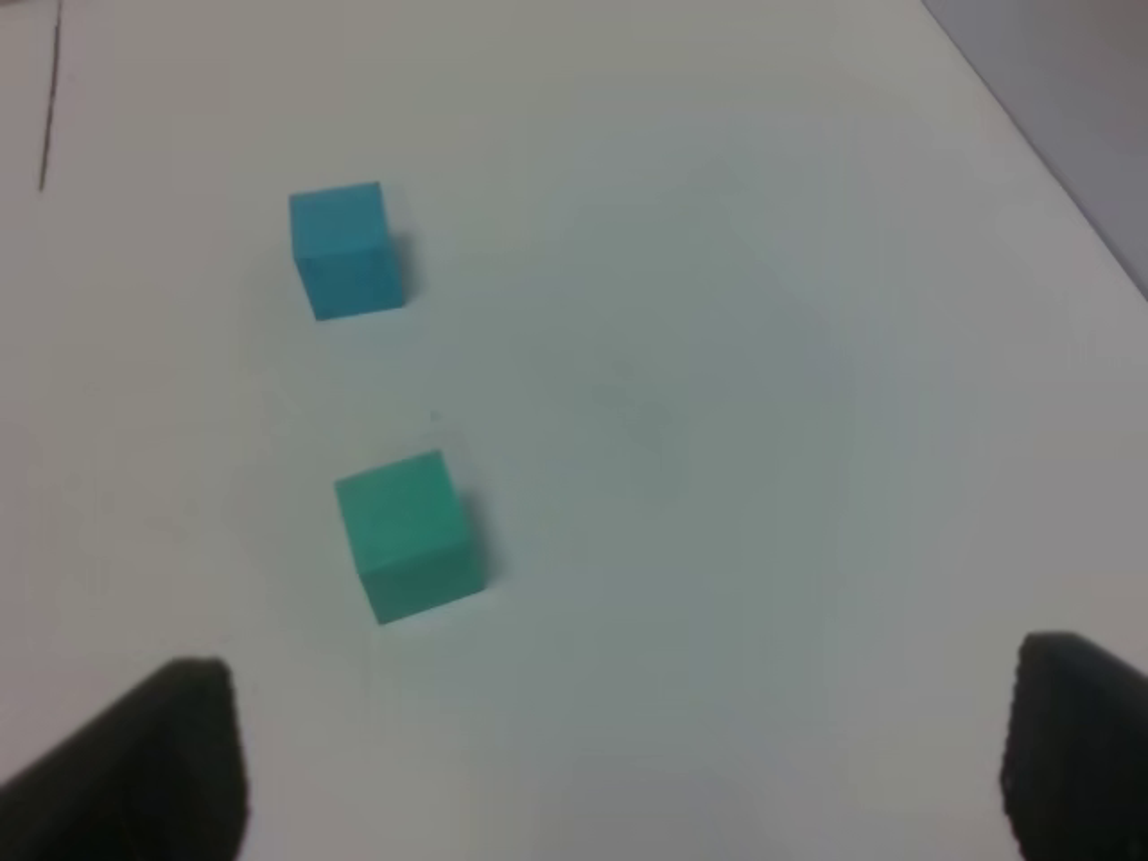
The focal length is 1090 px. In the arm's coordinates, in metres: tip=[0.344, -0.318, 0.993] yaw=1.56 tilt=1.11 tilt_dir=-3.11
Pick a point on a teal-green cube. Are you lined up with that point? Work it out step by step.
Teal-green cube: pixel (409, 535)
Where the gripper would land if lowered straight down: below the picture
Offset right in the picture ≈ -0.064 m
Offset up in the picture ≈ 0.148 m
Picture right, in the arm's axes = (cos(yaw), sin(yaw)) = (cos(1.56), sin(1.56)) = (0.011, 1.000)
Picture up, in the arm's axes = (-sin(yaw), cos(yaw)) = (-1.000, 0.011)
Move = offset right × picture right + offset up × picture up = -0.064 × (0.011, 1.000) + 0.148 × (-1.000, 0.011) = (-0.149, -0.062) m
Goal = tip + move = (0.344, -0.318) + (-0.149, -0.062) = (0.195, -0.380) m
Length of the move = √((-0.149)² + (-0.062)²) = 0.161 m
Lined up (within 0.02 m)? 0.161 ≥ 0.02, so no
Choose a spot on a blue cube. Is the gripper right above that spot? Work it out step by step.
Blue cube: pixel (345, 248)
Where the gripper would land if lowered straight down: below the picture
Offset right in the picture ≈ -0.099 m
Offset up in the picture ≈ 0.283 m
Picture right, in the arm's axes = (cos(yaw), sin(yaw)) = (cos(1.56), sin(1.56)) = (0.011, 1.000)
Picture up, in the arm's axes = (-sin(yaw), cos(yaw)) = (-1.000, 0.011)
Move = offset right × picture right + offset up × picture up = -0.099 × (0.011, 1.000) + 0.283 × (-1.000, 0.011) = (-0.284, -0.096) m
Goal = tip + move = (0.344, -0.318) + (-0.284, -0.096) = (0.060, -0.414) m
Length of the move = √((-0.284)² + (-0.096)²) = 0.300 m
Lined up (within 0.02 m)? 0.300 ≥ 0.02, so no
